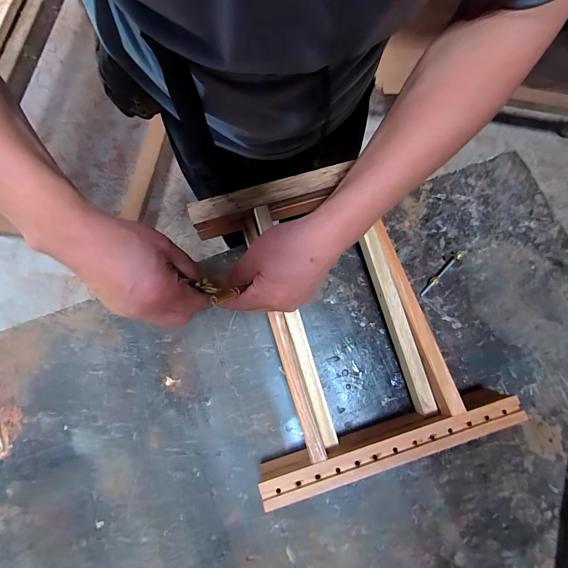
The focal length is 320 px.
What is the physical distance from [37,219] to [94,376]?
0.273 m

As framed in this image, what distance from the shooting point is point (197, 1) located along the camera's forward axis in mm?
216

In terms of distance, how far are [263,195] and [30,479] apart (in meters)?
0.479

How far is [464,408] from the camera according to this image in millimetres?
380

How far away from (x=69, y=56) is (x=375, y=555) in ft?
5.822

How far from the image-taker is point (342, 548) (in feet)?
1.309

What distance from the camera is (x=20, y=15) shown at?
0.542 metres

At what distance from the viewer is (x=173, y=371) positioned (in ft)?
1.454

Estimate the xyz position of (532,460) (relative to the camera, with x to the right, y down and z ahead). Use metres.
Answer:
(0.333, 0.237, 0.425)

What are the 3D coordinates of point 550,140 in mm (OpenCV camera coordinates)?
(1183, -638, 1404)

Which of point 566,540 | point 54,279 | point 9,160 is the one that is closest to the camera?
point 9,160

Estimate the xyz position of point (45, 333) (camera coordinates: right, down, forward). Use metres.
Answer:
(-0.336, 0.069, 0.447)

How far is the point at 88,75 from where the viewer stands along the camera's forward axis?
50.22 inches

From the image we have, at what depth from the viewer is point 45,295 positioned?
112.9 cm

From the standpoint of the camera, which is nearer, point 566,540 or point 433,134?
point 433,134

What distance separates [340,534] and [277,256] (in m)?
0.373

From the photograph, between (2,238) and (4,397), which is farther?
(2,238)

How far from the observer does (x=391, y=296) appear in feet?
1.407

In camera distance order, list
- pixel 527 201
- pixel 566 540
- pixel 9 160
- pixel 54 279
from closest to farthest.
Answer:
pixel 9 160 → pixel 566 540 → pixel 527 201 → pixel 54 279

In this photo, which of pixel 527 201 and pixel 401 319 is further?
pixel 527 201

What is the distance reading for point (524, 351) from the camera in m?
0.459

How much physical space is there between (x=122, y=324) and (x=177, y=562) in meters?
0.310

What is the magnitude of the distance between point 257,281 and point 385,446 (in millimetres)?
261
